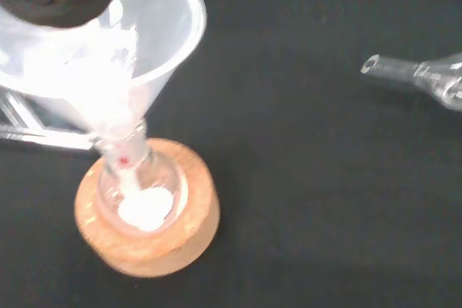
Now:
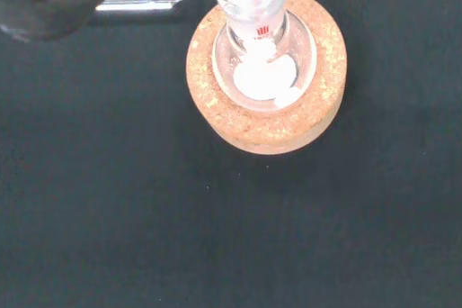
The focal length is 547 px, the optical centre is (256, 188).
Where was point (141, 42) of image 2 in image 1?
[58, 170]
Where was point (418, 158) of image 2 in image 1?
[266, 300]
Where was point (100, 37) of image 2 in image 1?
[25, 161]
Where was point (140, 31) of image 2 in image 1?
[60, 161]
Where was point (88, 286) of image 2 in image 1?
out of view
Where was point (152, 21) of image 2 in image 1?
[72, 155]
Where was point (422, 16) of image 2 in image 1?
[290, 184]
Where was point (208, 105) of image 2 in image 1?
[86, 222]
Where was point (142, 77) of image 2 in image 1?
[49, 198]
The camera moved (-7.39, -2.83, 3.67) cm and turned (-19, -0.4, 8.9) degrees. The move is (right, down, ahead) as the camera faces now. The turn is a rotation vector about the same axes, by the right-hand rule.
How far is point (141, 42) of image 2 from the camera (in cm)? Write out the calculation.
Same point in image 1: (58, 170)
Lens distortion: small
With the camera's turn undone = (58, 170) rotated by (19, 0.4, -8.9) degrees = (36, 14)
Shift in x = 36 - 141 = -105 px
Pixels from centre = 36 - 256 = -220 px
Depth = (focal length · move right - pixels from centre · move ahead) / shift = (547 · (-7.39) - (-220) · 3.67) / (-105) = (-4042.33 - (-807.4)) / (-105) = -3234.93 / (-105) = 30.8 cm
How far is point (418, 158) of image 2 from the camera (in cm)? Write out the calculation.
Same point in image 1: (266, 300)
Lens distortion: small
With the camera's turn undone = (266, 300) rotated by (19, 0.4, -8.9) degrees = (273, 114)
Shift in x = 273 - 418 = -145 px
Pixels from centre = 273 - 256 = 17 px
Depth = (focal length · move right - pixels from centre · move ahead) / shift = (547 · (-7.39) - 17 · 3.67) / (-145) = (-4042.33 - 62.39) / (-145) = -4104.72 / (-145) = 28.3 cm
